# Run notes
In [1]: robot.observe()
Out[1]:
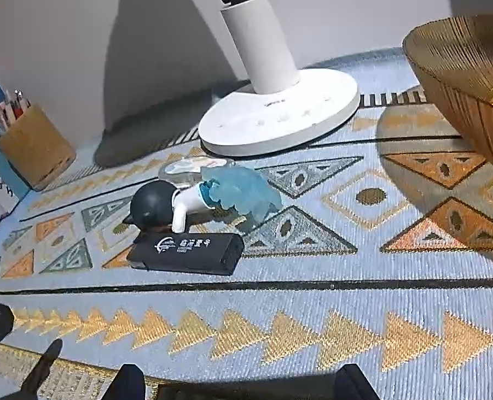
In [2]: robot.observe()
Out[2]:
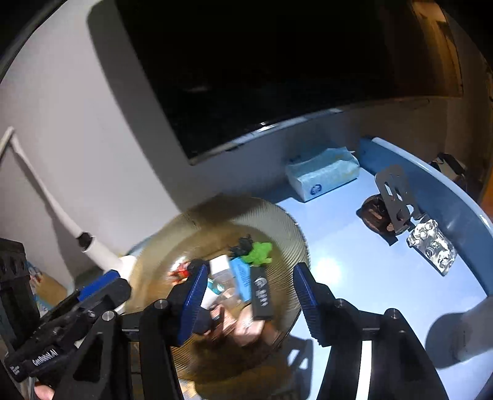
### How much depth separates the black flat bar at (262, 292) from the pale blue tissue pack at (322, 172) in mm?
approx. 100 millimetres

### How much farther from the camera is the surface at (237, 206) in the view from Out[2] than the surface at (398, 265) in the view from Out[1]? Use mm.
152 millimetres

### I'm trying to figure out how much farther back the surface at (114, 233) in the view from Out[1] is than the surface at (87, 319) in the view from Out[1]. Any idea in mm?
approx. 70 millimetres

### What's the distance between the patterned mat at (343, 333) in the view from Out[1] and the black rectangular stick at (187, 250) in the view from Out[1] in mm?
approx. 104 millimetres

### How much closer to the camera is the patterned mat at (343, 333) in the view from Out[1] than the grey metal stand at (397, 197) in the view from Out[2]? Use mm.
79 millimetres

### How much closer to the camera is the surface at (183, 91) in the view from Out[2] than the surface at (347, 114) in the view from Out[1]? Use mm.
93 millimetres

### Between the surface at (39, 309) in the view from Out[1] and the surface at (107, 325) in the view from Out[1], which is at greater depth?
the surface at (39, 309) in the view from Out[1]

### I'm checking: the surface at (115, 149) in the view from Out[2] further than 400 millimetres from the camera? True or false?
false

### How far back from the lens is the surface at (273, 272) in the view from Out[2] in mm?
approx. 267 millimetres

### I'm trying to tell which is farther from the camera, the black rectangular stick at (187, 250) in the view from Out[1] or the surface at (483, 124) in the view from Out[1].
the black rectangular stick at (187, 250) in the view from Out[1]

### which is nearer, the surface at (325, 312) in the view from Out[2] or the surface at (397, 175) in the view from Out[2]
the surface at (325, 312) in the view from Out[2]

